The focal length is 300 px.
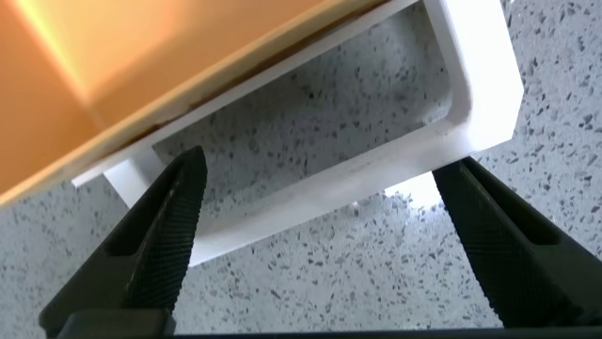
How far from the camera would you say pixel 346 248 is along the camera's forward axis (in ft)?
0.540

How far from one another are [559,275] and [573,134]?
0.329 feet

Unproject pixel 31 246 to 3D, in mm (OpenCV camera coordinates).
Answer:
(-168, 50, 191)

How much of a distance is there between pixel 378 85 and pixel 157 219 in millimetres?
105

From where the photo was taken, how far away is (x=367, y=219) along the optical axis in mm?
158

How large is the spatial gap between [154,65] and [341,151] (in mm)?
94

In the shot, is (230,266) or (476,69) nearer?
(476,69)

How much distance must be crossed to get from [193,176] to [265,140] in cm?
5.2

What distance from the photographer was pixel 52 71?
136 millimetres

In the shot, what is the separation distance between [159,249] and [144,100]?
0.088 meters

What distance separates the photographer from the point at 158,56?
0.135 m

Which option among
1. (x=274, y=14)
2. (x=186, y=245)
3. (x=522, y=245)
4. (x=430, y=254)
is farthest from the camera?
(x=430, y=254)

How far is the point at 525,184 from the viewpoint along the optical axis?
0.142 meters

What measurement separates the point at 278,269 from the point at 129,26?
0.143 meters

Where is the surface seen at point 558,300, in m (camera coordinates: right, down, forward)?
(0.055, 0.028, 0.063)

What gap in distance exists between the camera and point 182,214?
3.73 inches

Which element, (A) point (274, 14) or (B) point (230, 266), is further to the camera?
(B) point (230, 266)

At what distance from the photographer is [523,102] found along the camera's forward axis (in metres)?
0.131

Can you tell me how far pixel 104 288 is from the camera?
2.54 inches

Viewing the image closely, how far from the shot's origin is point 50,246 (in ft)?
0.622

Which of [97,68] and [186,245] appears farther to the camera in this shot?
[97,68]

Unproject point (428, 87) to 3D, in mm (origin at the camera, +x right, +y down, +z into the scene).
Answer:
(59, -36, 133)

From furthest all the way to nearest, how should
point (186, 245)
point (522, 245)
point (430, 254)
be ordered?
point (430, 254), point (186, 245), point (522, 245)
